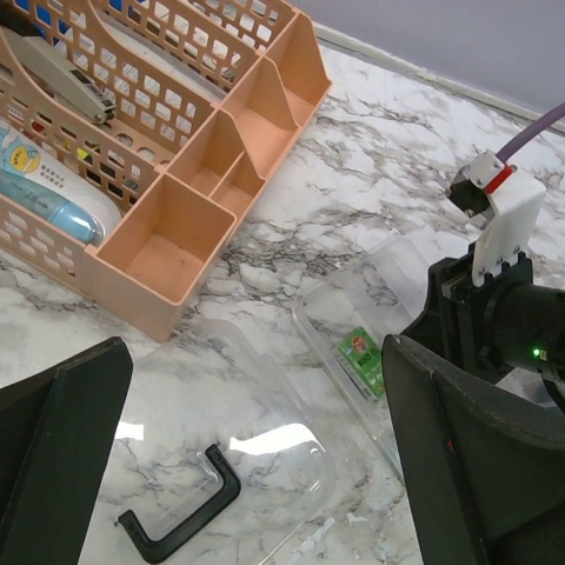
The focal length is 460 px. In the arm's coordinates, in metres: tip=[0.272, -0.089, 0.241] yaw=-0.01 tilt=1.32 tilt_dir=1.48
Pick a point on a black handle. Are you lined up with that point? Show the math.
Black handle: at (153, 547)
Spot straight below the gripper: (172, 435)
Gap right in the image ≈ -0.008 m
Gap up in the image ≈ -0.073 m
Image right, in the arm's axes = (cos(yaw), sin(yaw)) = (cos(-0.01), sin(-0.01)) = (1.000, -0.010)
Image up, in the arm's axes = (-sin(yaw), cos(yaw)) = (0.010, 1.000)
Move = gap right × image right + gap up × image up = -0.008 × (1.000, -0.010) + (-0.073) × (0.010, 1.000) = (-0.009, -0.073) m
Target = tip + move = (0.272, -0.089) + (-0.009, -0.073) = (0.263, -0.162) m
Distance to move = √((-0.009)² + (-0.073)²) = 0.074 m
Lined up (within 0.02 m)? 0.074 ≥ 0.02, so no
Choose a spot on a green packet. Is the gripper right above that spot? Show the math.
Green packet: at (358, 356)
Spot straight below the gripper: (172, 435)
Gap right in the image ≈ 0.149 m
Gap up in the image ≈ 0.066 m
Image right, in the arm's axes = (cos(yaw), sin(yaw)) = (cos(-0.01), sin(-0.01)) = (1.000, -0.010)
Image up, in the arm's axes = (-sin(yaw), cos(yaw)) = (0.010, 1.000)
Move = gap right × image right + gap up × image up = 0.149 × (1.000, -0.010) + 0.066 × (0.010, 1.000) = (0.150, 0.065) m
Target = tip + move = (0.272, -0.089) + (0.150, 0.065) = (0.422, -0.024) m
Distance to move = √(0.150² + 0.065²) = 0.163 m
Lined up (within 0.02 m)? 0.163 ≥ 0.02, so no
